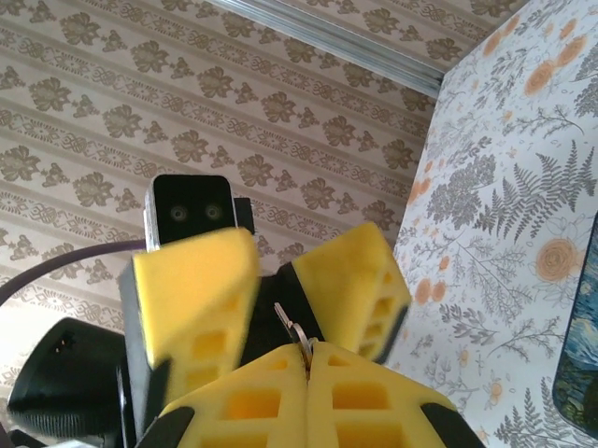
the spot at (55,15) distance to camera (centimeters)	70.2
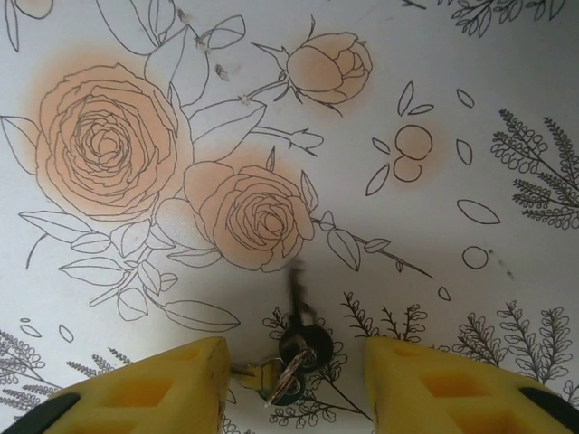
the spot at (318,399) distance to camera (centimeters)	9.6
